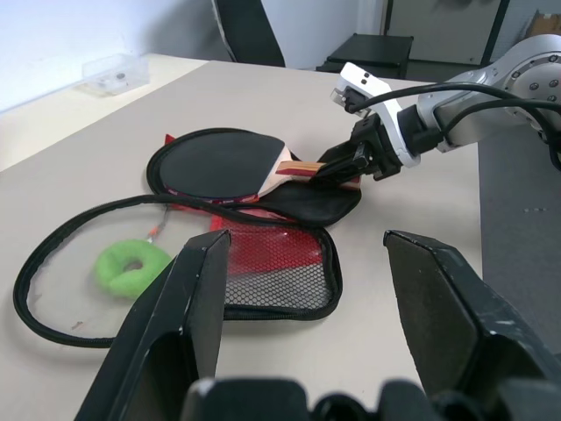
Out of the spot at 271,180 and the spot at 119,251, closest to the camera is the spot at 119,251.
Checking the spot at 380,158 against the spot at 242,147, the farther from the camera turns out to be the spot at 242,147.
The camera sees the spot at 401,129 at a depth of thirty-two centimetres.
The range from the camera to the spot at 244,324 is twenty-seven centimetres.
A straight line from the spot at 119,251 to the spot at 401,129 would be twenty-eight centimetres long.
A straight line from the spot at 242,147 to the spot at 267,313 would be twenty-seven centimetres long.
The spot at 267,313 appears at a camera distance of twenty-six centimetres.
